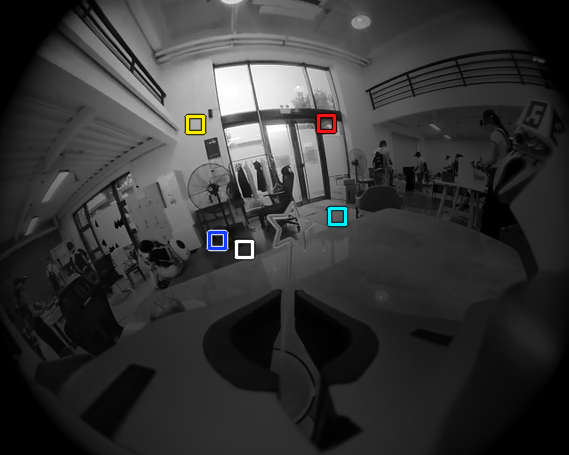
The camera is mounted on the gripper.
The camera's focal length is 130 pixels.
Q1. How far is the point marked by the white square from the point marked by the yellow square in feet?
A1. 9.7

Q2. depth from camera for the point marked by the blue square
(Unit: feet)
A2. 8.9

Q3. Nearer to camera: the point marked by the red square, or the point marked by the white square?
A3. point marked by the white square

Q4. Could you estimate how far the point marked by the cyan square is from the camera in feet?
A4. 8.9

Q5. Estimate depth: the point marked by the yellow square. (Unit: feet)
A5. 7.2

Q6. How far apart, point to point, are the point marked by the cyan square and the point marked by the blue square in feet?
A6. 8.5

